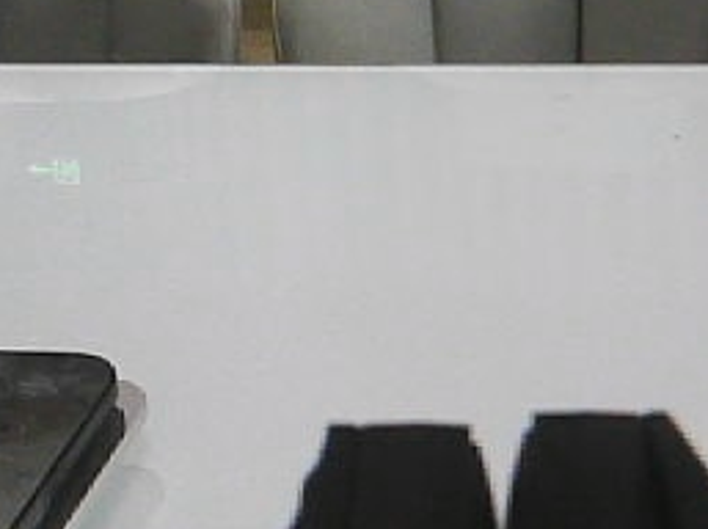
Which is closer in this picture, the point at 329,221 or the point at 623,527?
the point at 623,527

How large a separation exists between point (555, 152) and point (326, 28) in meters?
0.436

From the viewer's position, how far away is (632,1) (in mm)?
1149

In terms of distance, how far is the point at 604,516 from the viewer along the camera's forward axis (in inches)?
6.66

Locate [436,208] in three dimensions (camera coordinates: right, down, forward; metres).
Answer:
(0.042, -0.028, 0.684)

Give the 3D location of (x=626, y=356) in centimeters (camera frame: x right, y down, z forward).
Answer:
(10.9, 3.7, 54.0)

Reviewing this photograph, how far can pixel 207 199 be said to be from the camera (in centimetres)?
71.4

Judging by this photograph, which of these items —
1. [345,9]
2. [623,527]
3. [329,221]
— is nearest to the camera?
[623,527]

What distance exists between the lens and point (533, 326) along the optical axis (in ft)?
1.856

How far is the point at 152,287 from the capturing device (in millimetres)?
625

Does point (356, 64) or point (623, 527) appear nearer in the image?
point (623, 527)

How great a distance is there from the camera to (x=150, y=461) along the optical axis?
49.6 centimetres

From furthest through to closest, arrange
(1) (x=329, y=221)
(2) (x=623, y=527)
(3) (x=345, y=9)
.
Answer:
1. (3) (x=345, y=9)
2. (1) (x=329, y=221)
3. (2) (x=623, y=527)

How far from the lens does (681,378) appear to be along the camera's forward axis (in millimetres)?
522

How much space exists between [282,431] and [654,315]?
16.9 cm

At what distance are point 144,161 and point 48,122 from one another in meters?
0.099

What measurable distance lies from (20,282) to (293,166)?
0.565 feet

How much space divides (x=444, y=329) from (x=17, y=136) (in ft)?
1.177

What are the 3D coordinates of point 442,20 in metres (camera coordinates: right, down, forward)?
(0.077, -0.214, 1.178)

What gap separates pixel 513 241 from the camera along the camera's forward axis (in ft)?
2.105

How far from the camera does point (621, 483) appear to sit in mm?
214

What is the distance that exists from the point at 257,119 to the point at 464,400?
34.6cm

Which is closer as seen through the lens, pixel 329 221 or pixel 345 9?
pixel 329 221
